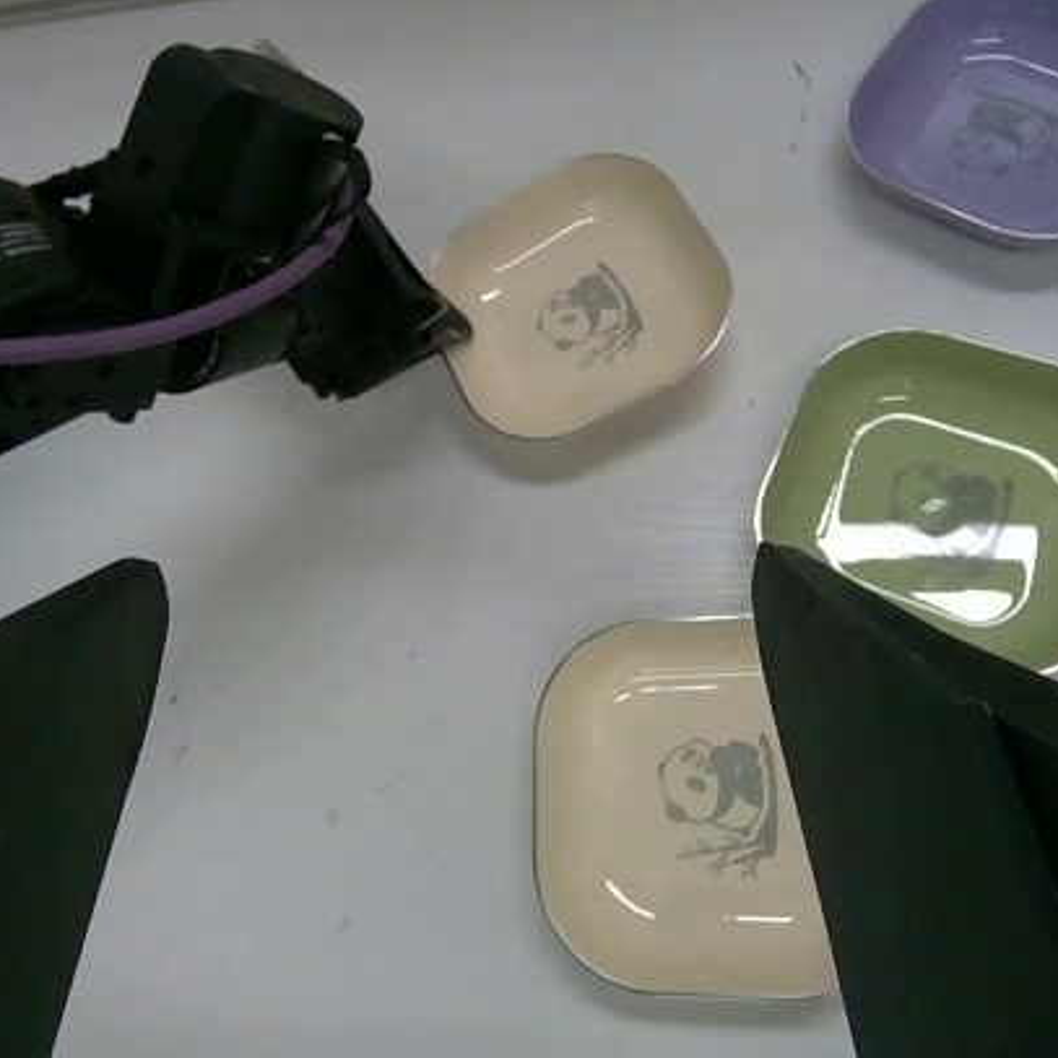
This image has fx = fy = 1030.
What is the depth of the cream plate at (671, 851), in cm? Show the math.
True span ≈ 15.1 cm
Edge pixels: (615, 626), (702, 993)
Span in the image = √((702 − 615)² + (993 − 626)²) = 377 px
Depth = focal length × true span ÷ span in the image = 1030 × 15.1 ÷ 377 = 41.3 cm
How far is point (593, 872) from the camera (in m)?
0.431
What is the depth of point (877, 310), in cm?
50.4
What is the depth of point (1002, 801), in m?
0.077
